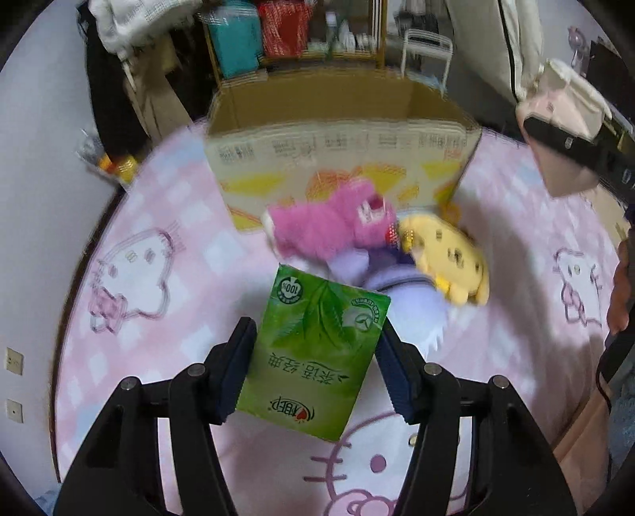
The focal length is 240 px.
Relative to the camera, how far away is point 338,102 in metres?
0.27

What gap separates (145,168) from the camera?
371 millimetres

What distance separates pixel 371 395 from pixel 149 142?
1.12 metres

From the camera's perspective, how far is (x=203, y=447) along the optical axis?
0.04 m

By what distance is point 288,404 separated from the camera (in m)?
0.09

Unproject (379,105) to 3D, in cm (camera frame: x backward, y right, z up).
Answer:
(-27.7, 8.8, 20.8)

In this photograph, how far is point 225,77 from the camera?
29.11 inches

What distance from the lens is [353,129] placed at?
0.544ft

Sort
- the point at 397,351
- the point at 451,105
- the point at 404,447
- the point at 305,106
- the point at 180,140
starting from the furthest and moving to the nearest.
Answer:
the point at 180,140 → the point at 305,106 → the point at 451,105 → the point at 404,447 → the point at 397,351

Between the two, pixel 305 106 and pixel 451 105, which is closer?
pixel 451 105

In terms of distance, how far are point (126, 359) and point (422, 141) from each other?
357 mm

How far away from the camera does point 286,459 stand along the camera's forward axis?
0.473 ft

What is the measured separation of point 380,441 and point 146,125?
3.827ft

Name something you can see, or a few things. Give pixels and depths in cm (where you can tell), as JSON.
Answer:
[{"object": "wall", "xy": [40, 199]}, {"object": "open cardboard box", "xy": [341, 139], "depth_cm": 17.4}, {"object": "yellow plush", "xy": [449, 258], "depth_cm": 19.8}, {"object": "pink plush", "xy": [330, 226], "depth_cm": 19.4}, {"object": "lilac plush", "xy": [401, 290], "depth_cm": 16.4}, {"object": "green tissue pack", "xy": [314, 349], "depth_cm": 9.5}]

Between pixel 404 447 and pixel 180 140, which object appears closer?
pixel 404 447

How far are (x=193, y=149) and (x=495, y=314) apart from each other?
504 millimetres

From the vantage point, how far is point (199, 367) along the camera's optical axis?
71 millimetres

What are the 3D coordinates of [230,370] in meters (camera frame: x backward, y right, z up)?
(-0.076, -0.029, -0.039)
